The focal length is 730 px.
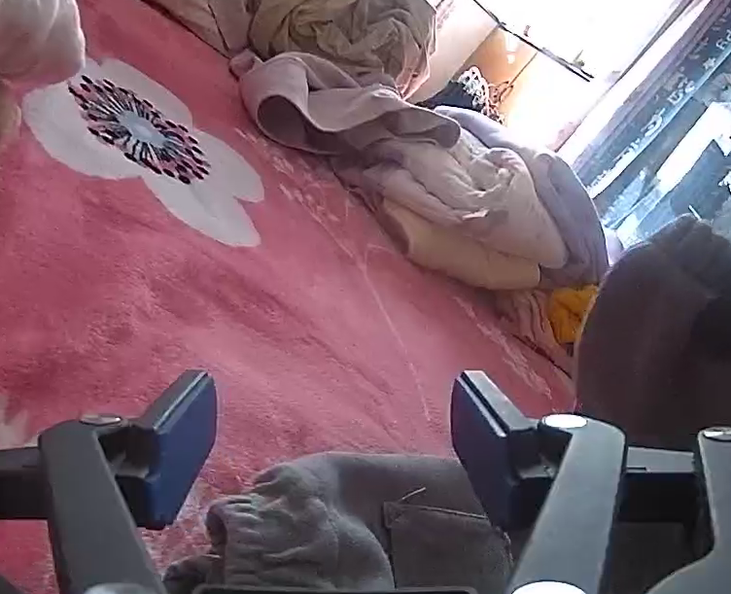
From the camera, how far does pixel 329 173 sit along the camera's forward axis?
0.735 meters

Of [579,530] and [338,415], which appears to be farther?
[338,415]

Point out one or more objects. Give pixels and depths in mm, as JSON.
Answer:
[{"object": "grey garment", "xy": [324, 524], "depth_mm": 241}]

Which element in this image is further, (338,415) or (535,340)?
(535,340)

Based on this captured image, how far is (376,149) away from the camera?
29.35 inches

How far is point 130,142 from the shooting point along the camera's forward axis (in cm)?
46.2

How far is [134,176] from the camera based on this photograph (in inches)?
16.54

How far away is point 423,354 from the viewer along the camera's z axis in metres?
0.538

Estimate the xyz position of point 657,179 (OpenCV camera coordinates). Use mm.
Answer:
(982, -375, 2260)

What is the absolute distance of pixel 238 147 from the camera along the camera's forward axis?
2.023ft

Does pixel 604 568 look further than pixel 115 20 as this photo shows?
No

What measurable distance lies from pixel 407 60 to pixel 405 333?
1.760 ft

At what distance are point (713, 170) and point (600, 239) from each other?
1616 mm

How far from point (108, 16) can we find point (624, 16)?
268.1 cm

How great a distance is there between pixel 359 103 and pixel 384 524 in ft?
1.738

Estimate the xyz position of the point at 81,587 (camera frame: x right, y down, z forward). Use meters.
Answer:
(-0.028, 0.029, 0.064)

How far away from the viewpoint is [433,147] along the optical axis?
30.43 inches

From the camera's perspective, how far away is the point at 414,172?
0.735m
